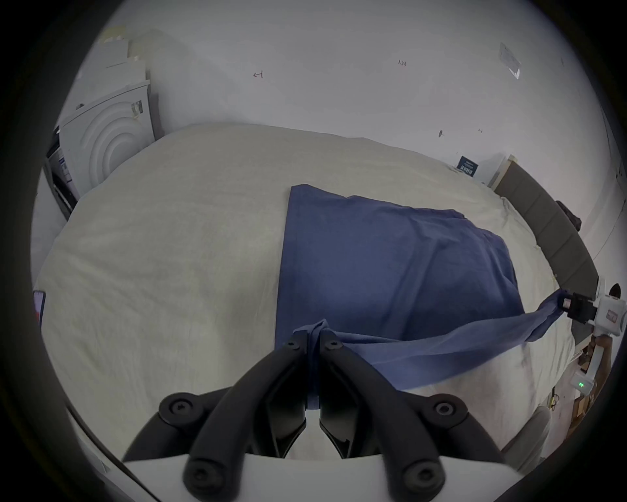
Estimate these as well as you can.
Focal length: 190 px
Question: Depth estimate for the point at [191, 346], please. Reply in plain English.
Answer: The range from the camera to the point at [191, 346] is 0.165m.

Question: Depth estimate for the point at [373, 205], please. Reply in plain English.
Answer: The range from the camera to the point at [373, 205] is 0.370m.

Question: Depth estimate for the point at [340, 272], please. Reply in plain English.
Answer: The range from the camera to the point at [340, 272] is 0.260m.

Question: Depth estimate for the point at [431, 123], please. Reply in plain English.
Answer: The range from the camera to the point at [431, 123] is 0.692m.

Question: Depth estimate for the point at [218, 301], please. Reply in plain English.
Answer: The range from the camera to the point at [218, 301] is 0.206m.

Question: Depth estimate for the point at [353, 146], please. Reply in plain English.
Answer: The range from the camera to the point at [353, 146] is 0.654m.

